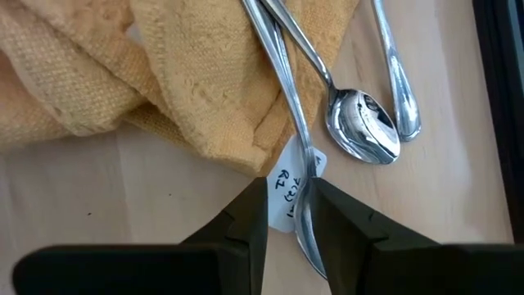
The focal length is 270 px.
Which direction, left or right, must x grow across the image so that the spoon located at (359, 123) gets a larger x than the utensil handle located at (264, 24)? right
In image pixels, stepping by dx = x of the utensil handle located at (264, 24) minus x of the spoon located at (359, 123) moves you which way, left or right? left
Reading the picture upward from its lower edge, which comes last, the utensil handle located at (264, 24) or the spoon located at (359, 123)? the utensil handle
